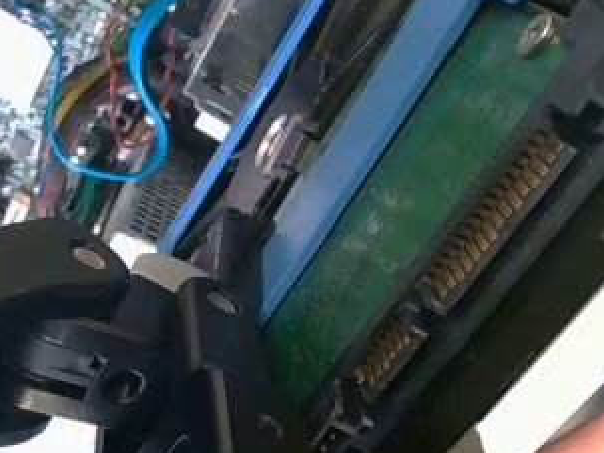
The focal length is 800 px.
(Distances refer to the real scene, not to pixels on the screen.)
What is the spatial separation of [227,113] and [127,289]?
0.690 ft

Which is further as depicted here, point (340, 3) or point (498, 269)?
point (340, 3)

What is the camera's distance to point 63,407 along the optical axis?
10.2 centimetres

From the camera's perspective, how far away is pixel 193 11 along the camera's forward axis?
0.34 meters

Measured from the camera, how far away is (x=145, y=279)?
0.12 meters

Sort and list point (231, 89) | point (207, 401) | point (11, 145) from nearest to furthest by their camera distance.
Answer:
point (207, 401) → point (231, 89) → point (11, 145)

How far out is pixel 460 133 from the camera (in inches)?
4.24

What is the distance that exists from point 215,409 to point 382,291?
30mm

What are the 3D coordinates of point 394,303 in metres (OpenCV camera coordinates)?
(0.012, 0.010, 0.104)

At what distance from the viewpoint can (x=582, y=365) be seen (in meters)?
0.55

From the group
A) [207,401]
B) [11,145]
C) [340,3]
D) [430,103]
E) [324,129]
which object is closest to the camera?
[207,401]

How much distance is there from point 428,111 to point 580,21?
0.03m

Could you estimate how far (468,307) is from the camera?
0.10 meters

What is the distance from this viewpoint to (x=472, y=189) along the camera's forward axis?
0.328ft

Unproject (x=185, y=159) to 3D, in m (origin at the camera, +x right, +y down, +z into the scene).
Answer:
(-0.062, -0.035, 0.428)

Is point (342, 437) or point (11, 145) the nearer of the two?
point (342, 437)

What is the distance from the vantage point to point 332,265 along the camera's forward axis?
0.397 ft

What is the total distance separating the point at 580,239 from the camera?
9.5cm

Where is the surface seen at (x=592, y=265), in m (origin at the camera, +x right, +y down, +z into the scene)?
(0.035, 0.005, 0.096)

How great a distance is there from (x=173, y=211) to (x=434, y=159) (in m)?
0.26

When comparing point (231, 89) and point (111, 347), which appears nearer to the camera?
point (111, 347)

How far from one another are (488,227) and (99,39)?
1.221ft

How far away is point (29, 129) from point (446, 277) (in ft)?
1.29
